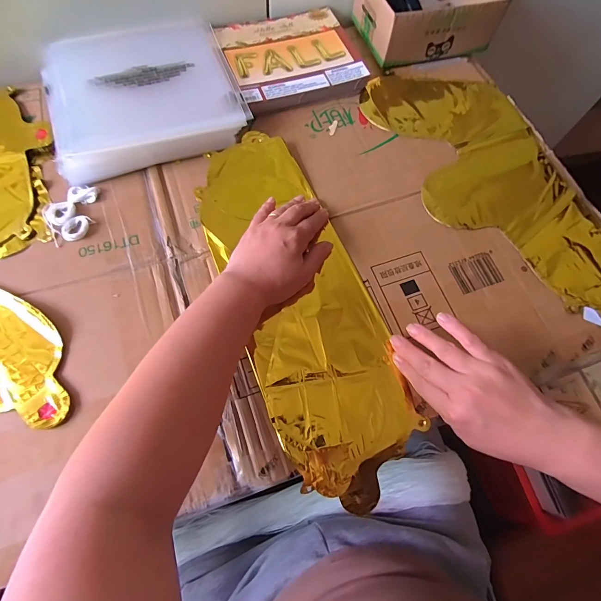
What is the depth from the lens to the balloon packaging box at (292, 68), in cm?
50.7
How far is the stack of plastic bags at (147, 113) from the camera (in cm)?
44.9
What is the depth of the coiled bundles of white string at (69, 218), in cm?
39.4
